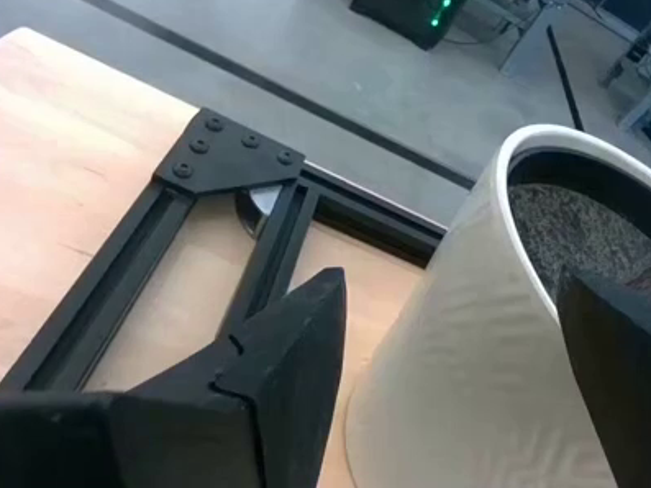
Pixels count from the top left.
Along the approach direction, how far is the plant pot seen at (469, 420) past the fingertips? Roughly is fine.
Approx. 2 centimeters.
